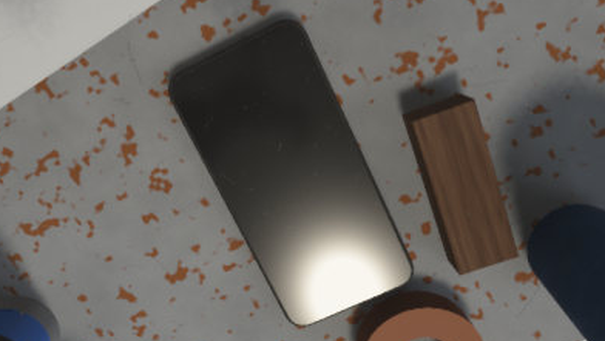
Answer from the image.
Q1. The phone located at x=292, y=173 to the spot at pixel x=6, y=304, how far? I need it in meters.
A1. Approx. 0.172 meters

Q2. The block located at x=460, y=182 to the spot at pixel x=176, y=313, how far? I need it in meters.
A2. Approx. 0.168 meters

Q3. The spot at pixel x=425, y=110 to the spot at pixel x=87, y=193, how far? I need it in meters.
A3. Approx. 0.180 meters

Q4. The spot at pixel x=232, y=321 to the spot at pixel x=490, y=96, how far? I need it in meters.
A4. Approx. 0.183 meters

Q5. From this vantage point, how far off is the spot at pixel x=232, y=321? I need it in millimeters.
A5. Approx. 317 millimeters

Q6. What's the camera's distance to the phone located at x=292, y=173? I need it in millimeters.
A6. Approx. 289 millimeters

